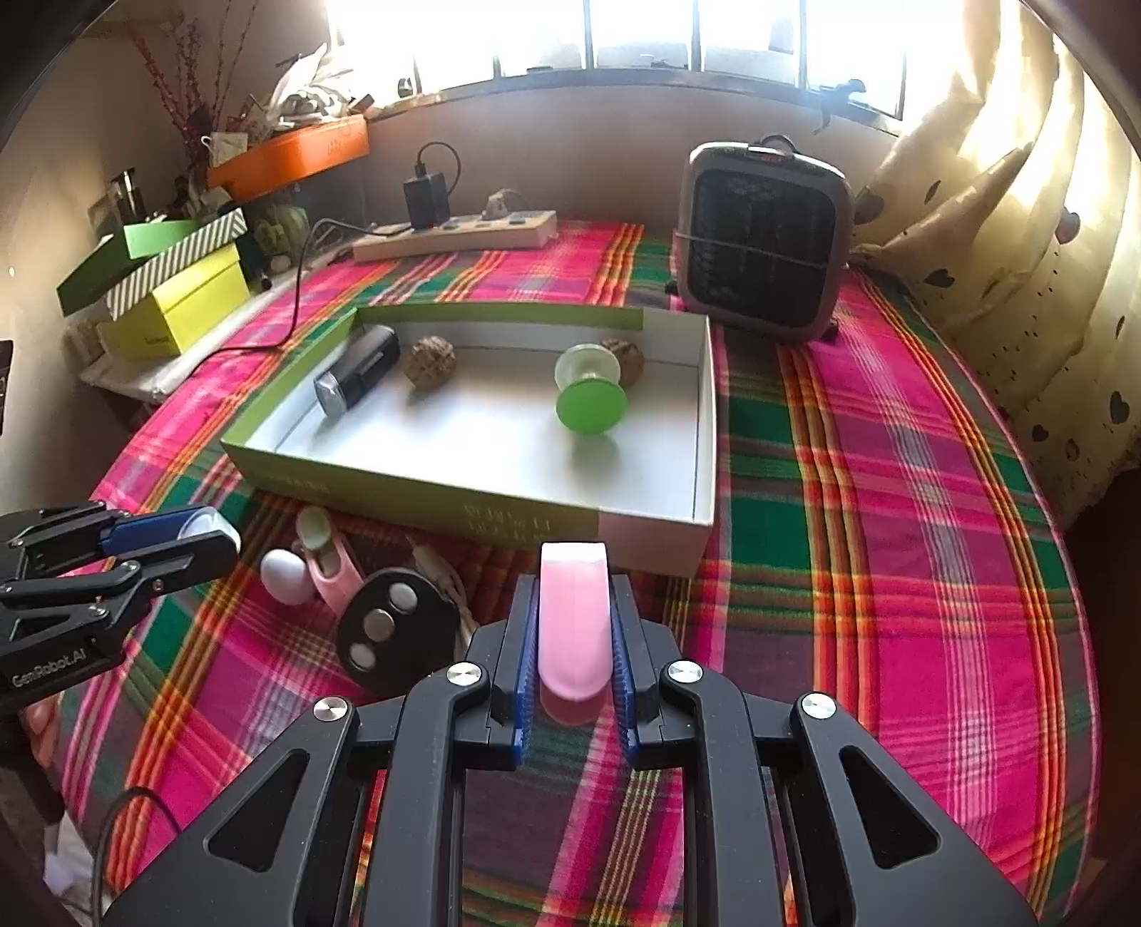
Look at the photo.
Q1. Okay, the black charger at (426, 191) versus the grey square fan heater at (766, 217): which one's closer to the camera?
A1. the grey square fan heater

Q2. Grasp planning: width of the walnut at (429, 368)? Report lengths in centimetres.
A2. 3.1 cm

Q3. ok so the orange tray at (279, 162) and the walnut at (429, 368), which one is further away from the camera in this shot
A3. the orange tray

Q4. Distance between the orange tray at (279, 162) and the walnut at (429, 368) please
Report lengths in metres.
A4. 0.508 m

